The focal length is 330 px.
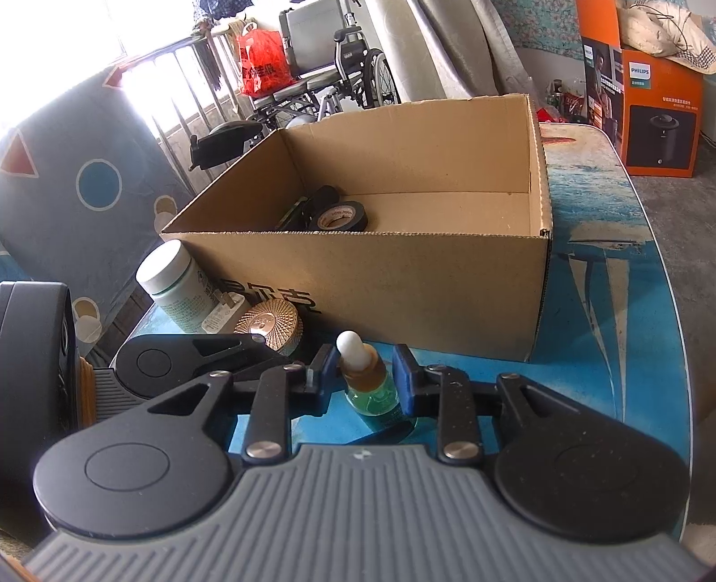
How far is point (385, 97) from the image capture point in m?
1.502

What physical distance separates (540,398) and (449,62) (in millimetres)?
1302

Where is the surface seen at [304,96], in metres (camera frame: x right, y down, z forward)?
(-0.312, -0.947, 1.615)

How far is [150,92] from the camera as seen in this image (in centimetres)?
123.0

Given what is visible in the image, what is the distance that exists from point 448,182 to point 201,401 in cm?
36.1

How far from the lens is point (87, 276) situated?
1003 millimetres

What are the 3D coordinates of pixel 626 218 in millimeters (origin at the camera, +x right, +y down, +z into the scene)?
(279, -57, 270)

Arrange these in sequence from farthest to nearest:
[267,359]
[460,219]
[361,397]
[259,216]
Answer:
[259,216] > [460,219] > [267,359] > [361,397]

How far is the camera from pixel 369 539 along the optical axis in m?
0.035

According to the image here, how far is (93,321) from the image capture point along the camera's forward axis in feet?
3.337

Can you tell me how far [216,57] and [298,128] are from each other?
1.745 metres

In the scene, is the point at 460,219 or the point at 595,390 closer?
the point at 595,390

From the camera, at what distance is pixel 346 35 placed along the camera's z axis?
121.2 cm

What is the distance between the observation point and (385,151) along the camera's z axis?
378 mm

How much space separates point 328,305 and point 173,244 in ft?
0.485

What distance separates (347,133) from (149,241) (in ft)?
4.268

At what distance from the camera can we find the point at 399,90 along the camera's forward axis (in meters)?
1.224

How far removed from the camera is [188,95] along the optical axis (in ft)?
4.784

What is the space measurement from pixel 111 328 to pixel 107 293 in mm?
161

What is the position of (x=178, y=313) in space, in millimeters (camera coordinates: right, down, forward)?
(-160, 35, 258)

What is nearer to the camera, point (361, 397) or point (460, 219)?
point (361, 397)

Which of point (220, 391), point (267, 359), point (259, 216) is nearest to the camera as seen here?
point (220, 391)

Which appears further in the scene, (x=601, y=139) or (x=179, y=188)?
(x=179, y=188)
